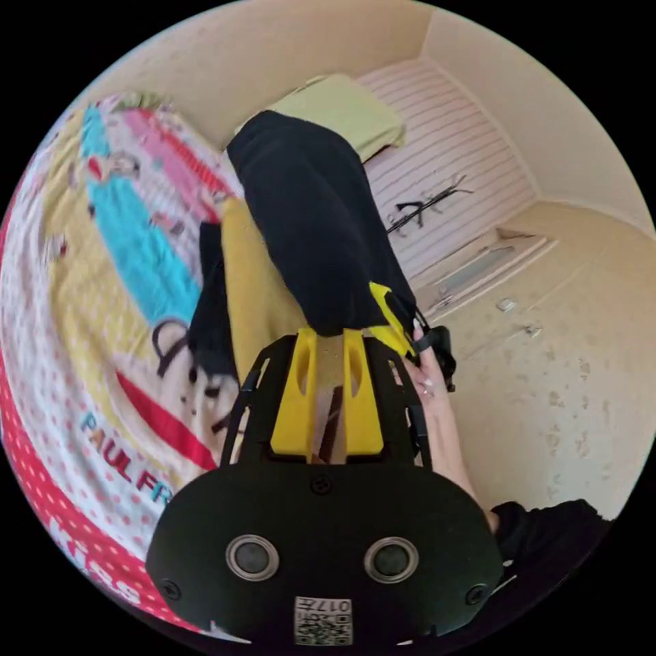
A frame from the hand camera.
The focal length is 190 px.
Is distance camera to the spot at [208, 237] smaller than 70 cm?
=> Yes
